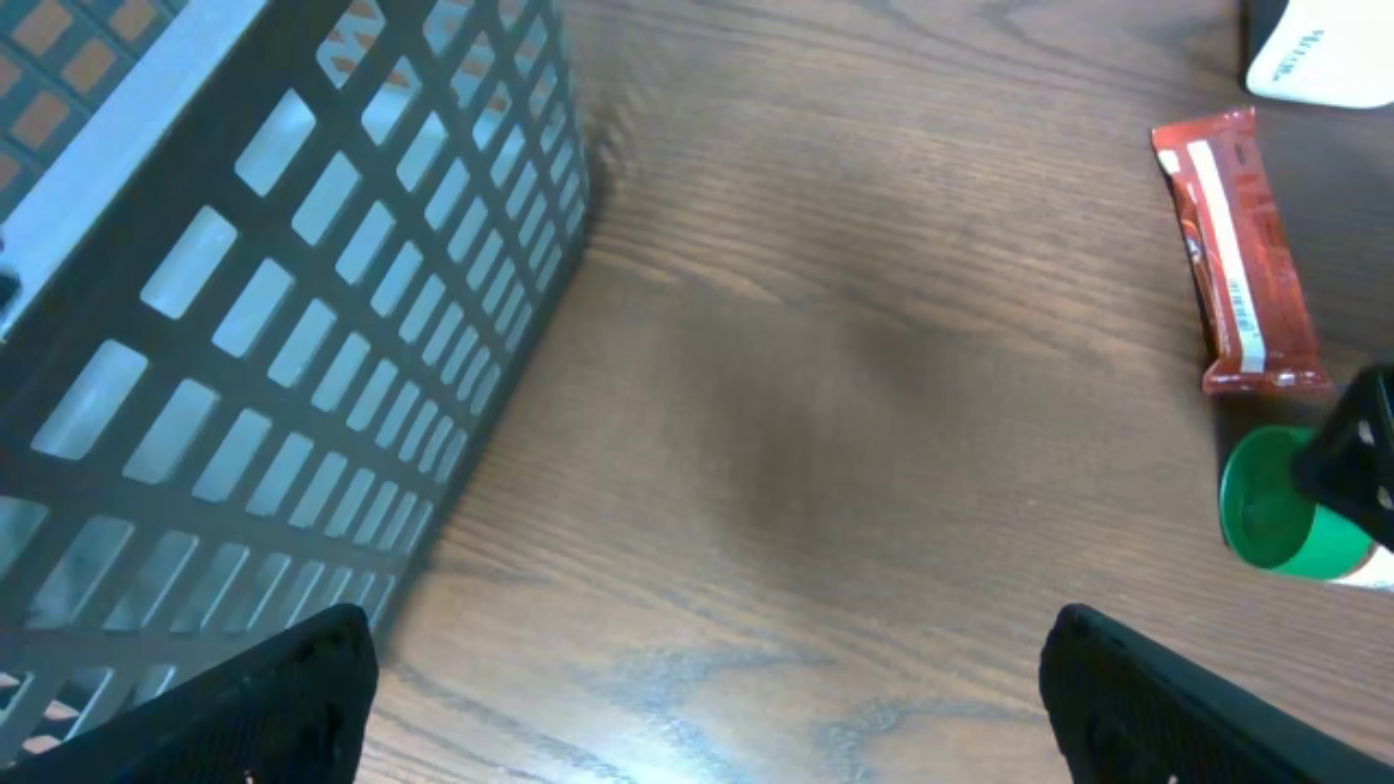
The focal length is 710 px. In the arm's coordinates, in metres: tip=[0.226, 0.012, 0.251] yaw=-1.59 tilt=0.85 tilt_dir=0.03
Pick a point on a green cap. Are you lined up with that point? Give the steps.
Green cap: at (1290, 536)
Going straight down, the gripper lands at: (730, 672)
Gap right in the picture ≈ 0.235 m
Gap up in the picture ≈ 0.053 m
Picture right, in the arm's axes = (cos(yaw), sin(yaw)) = (cos(-1.59), sin(-1.59)) = (-0.019, -1.000)
Picture up, in the arm's axes = (-sin(yaw), cos(yaw)) = (1.000, -0.019)
Move = gap right · picture right + gap up · picture up = 0.235 · (-0.019, -1.000) + 0.053 · (1.000, -0.019) = (0.049, -0.236) m
Target = tip + move = (0.226, 0.012) + (0.049, -0.236) = (0.275, -0.224) m
Length of the move = √(0.049² + (-0.236)²) = 0.241 m
Lined up (within 0.02 m)? 0.241 ≥ 0.02, so no
